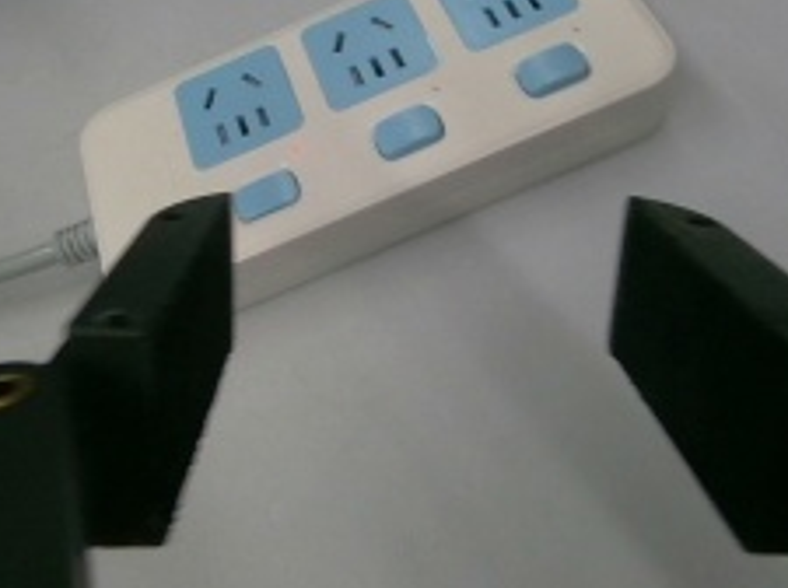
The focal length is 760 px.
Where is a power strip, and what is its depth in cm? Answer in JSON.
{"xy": [415, 103], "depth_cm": 21.1}
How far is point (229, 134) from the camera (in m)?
0.221
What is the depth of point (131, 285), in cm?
8.0
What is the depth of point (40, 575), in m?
0.049
